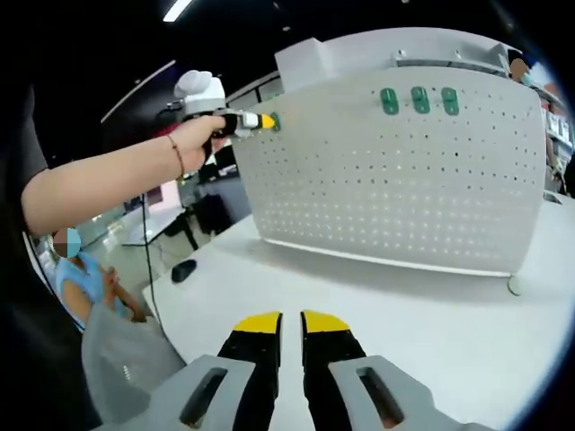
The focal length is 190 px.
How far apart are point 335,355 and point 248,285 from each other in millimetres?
376

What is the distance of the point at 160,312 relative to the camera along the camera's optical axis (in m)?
0.355

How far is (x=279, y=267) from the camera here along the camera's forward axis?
17.69 inches

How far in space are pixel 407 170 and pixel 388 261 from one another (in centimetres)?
19.8

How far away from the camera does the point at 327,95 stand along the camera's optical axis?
27.6cm

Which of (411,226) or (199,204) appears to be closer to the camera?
(411,226)

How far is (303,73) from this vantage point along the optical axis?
2.127m

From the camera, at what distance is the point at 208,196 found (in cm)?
265.1

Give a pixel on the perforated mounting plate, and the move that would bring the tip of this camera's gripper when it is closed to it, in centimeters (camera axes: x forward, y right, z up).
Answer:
[386, 180], offset (16.5, 15.3, 12.9)

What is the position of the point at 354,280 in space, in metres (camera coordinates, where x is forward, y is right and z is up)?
(0.351, 0.126, -0.115)

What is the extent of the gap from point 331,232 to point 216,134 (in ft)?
1.008

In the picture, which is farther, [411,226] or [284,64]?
[284,64]

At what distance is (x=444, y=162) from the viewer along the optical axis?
0.217 meters

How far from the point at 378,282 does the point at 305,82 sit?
2.830m

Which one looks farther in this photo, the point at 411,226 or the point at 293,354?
the point at 411,226

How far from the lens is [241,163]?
0.484 metres

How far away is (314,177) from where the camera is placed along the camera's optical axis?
0.376 metres

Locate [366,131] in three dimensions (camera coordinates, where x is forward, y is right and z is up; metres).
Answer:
(0.273, 0.125, 0.151)
